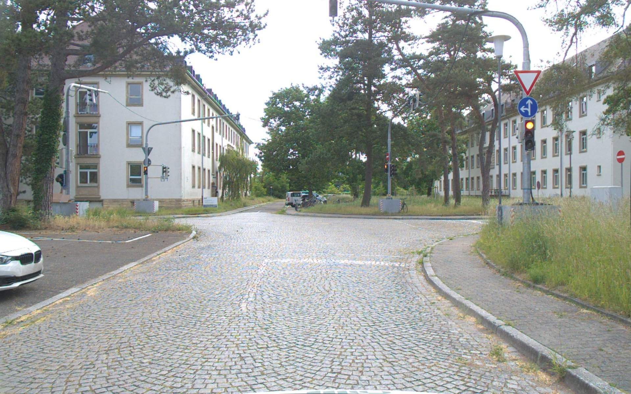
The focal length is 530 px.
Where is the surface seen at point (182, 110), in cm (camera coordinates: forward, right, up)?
(4856, -1265, 724)

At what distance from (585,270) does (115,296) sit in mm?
7025

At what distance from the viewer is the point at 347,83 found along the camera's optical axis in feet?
136

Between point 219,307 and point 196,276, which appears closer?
point 219,307

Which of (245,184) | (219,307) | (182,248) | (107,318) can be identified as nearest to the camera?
(107,318)

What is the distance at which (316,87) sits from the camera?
45305mm

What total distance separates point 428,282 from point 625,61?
13501 mm

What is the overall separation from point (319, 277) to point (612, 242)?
4.93 meters

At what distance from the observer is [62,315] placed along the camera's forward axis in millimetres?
7281

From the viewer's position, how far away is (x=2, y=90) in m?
23.5

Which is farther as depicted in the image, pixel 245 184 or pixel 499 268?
pixel 245 184

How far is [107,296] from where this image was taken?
336 inches

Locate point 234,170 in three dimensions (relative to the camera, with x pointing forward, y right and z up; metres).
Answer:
(66.90, -10.82, 2.85)

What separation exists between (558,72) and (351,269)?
12113mm

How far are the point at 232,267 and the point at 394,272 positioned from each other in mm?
3418

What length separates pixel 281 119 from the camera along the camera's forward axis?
58.4m

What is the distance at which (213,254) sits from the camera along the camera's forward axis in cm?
1403

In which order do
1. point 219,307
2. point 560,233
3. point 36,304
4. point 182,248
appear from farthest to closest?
point 182,248, point 560,233, point 36,304, point 219,307

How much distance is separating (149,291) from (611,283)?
6799 millimetres

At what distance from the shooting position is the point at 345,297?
26.5ft

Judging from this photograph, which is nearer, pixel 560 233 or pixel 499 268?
pixel 560 233

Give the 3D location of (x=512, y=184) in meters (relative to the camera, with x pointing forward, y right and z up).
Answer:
(73.31, 26.54, 1.26)

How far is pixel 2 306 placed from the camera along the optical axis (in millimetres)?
7658
